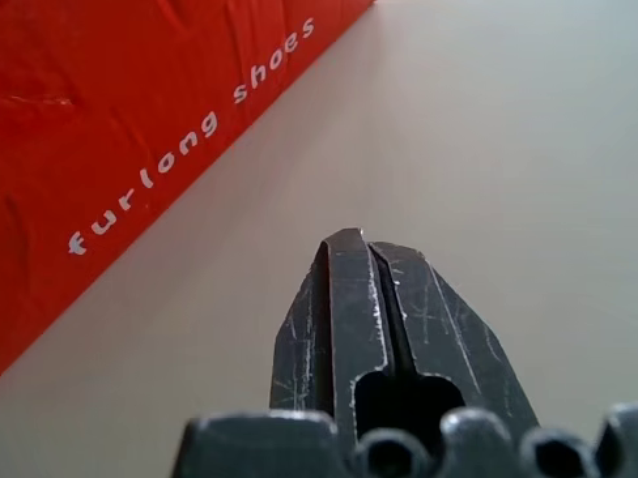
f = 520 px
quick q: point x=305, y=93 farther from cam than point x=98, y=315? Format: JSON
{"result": true}
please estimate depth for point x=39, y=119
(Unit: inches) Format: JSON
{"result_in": 4.7}
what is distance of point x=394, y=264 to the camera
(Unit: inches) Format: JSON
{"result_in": 3.3}
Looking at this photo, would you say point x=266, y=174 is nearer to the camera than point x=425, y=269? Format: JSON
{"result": false}
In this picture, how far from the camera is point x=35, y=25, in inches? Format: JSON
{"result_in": 4.3}
